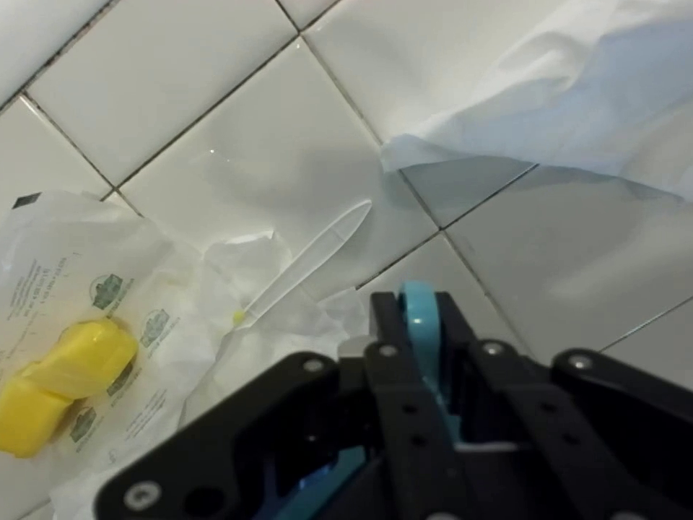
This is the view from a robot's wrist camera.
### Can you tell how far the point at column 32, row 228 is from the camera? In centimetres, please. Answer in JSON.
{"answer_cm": 22.3}

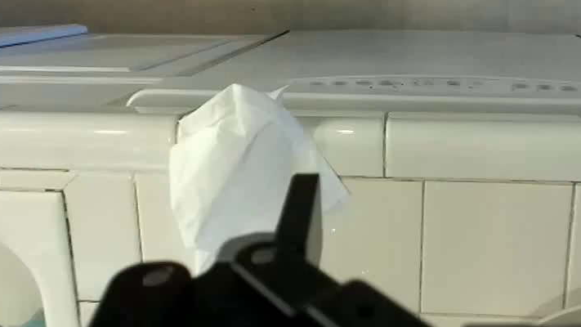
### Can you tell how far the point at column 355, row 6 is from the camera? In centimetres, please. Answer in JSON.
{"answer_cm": 129.7}

